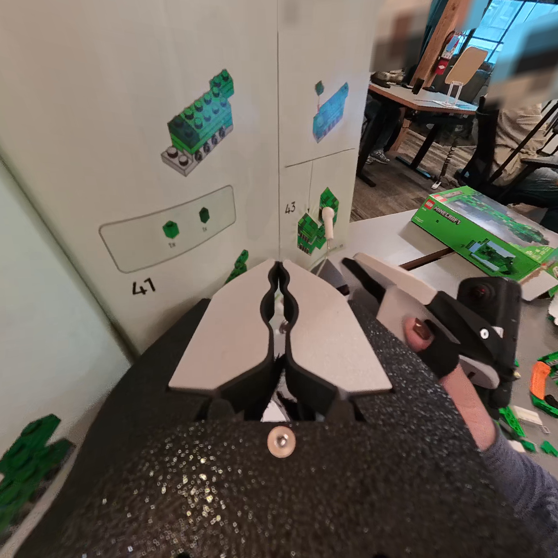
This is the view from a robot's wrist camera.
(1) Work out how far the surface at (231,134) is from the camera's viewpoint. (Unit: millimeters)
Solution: about 90mm
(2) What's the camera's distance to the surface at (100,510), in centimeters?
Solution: about 4.1cm
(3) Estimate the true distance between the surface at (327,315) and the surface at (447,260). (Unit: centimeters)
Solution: about 59.8cm
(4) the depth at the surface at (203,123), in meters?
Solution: about 0.080m
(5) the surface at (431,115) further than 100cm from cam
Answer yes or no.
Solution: yes
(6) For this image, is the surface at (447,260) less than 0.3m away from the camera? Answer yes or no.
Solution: no
